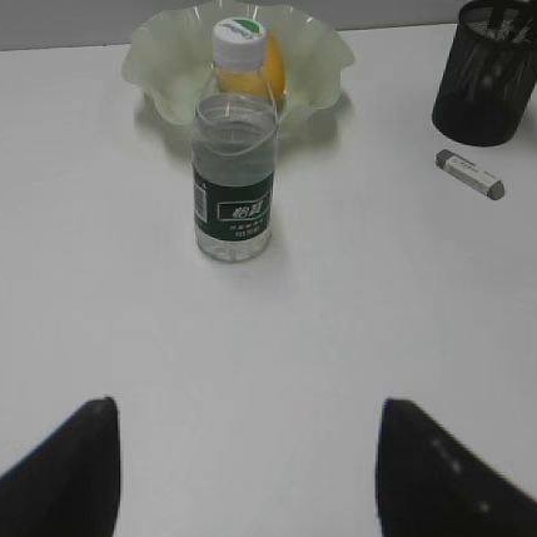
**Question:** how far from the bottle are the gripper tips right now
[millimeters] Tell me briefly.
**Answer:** 296mm from the fingertips.

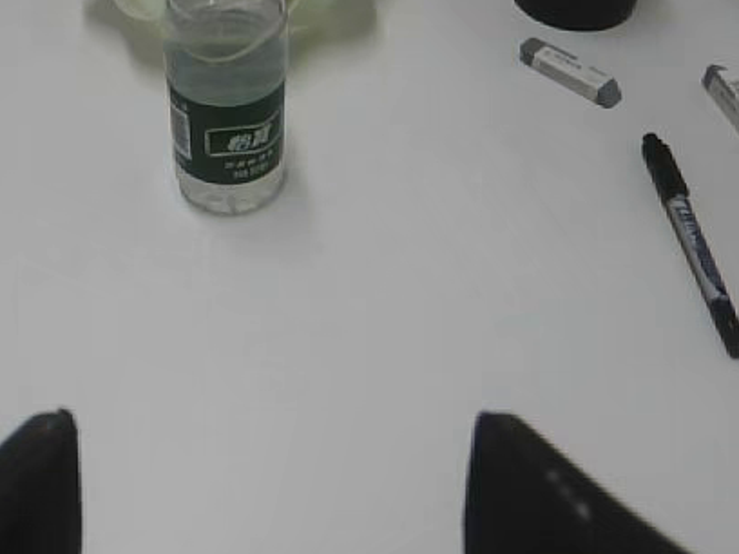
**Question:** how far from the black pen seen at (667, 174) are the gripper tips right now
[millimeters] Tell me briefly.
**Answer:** 415mm from the fingertips.

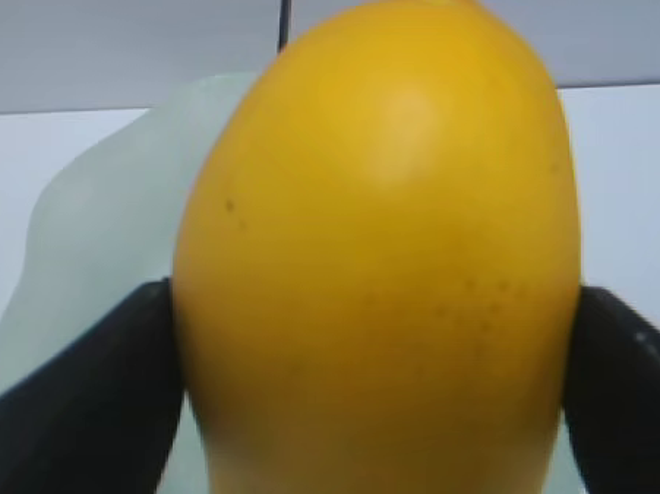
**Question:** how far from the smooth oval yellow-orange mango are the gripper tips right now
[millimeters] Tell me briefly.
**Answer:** 38mm from the fingertips.

